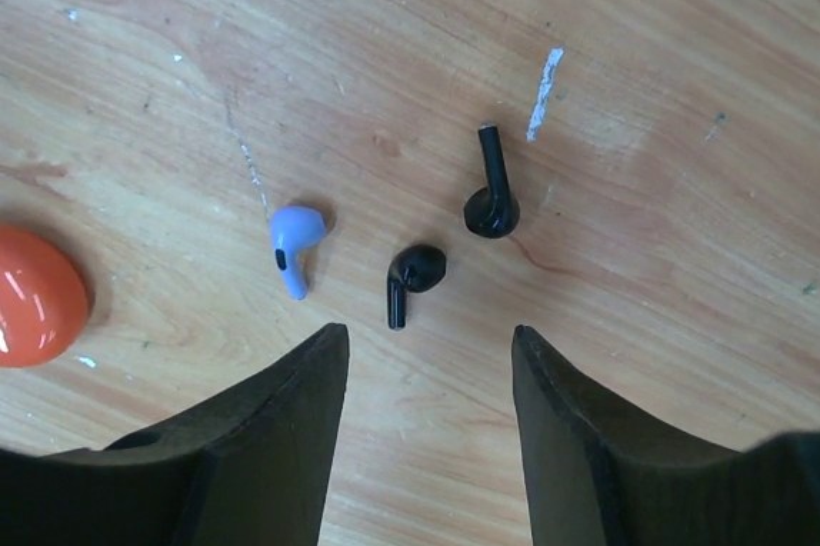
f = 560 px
To stop the round orange disc at (43, 289) from being pushed sideways into the black earbud at (493, 210), which side of the round orange disc at (43, 289) should a stopper go on, left or right, as the camera sees it?
[A] left
[B] right
=> [B] right
After rotating the image a quarter turn to the left, would the round orange disc at (43, 289) sit above or below the black earbud at (493, 210)?
[A] below
[B] above
=> [A] below
